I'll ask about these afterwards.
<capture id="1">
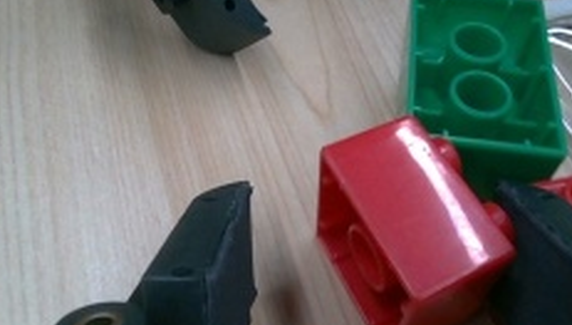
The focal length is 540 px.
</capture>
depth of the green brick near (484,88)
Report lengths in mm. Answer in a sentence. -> Looking through the camera, the green brick near (484,88) is about 99 millimeters away.
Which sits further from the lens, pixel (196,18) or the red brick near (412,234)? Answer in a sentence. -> Of the red brick near (412,234) and pixel (196,18), the camera is farther from pixel (196,18).
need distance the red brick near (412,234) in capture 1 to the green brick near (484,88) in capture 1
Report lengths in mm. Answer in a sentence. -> The vector from the red brick near (412,234) in capture 1 to the green brick near (484,88) in capture 1 has a length of 38 millimeters.
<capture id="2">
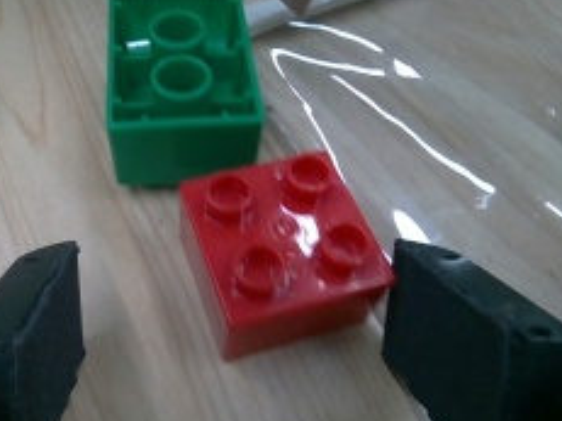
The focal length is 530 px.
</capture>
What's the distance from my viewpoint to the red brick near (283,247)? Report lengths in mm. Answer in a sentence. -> From the lens, the red brick near (283,247) is about 96 millimeters away.
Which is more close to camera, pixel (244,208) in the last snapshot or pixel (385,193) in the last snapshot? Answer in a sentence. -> Weighing pixel (244,208) in the last snapshot against pixel (385,193) in the last snapshot for camera distance, the nearer is pixel (244,208) in the last snapshot.
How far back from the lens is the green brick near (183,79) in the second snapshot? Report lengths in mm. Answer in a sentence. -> Looking through the camera, the green brick near (183,79) in the second snapshot is about 115 millimeters away.
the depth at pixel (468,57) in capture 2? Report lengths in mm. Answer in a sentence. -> The estimated depth of pixel (468,57) in capture 2 from the camera is 161 millimeters.
